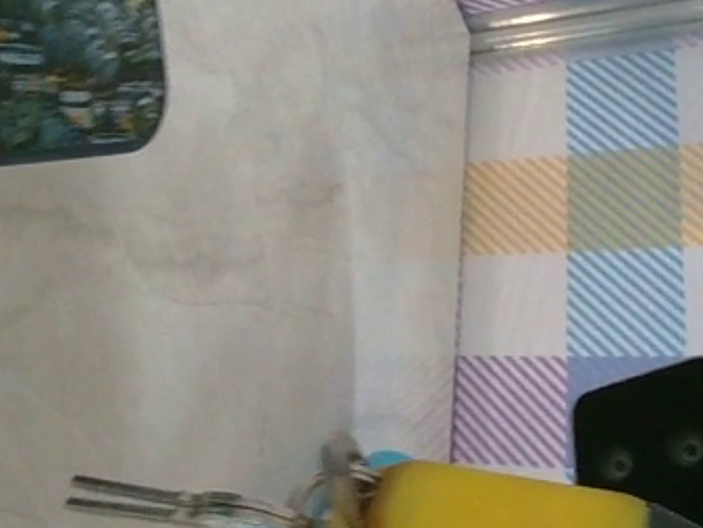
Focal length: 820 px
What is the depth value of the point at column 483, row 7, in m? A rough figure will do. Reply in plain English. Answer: The point at column 483, row 7 sits 0.73 metres from the camera.
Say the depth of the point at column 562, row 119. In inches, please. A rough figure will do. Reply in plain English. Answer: The depth of the point at column 562, row 119 is 28 inches.
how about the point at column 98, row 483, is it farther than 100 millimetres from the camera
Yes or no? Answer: Yes
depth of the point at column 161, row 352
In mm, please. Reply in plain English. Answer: The distance between the lens and the point at column 161, row 352 is 273 millimetres.
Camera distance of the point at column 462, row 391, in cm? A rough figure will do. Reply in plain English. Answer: The range from the camera to the point at column 462, row 391 is 68 centimetres.
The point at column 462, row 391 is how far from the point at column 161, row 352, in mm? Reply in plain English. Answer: In the real scene, the point at column 161, row 352 and the point at column 462, row 391 are separated by 441 millimetres, point to point.
